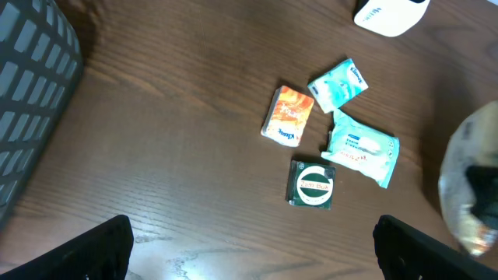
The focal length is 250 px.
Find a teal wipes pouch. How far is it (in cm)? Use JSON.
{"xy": [363, 148], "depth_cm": 37.0}
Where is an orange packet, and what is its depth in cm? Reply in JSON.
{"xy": [282, 129], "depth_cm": 34.9}
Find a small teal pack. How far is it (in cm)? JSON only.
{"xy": [336, 88], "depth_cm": 36.7}
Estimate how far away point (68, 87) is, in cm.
30.0
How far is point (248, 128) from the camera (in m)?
0.366
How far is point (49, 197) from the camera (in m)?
0.309
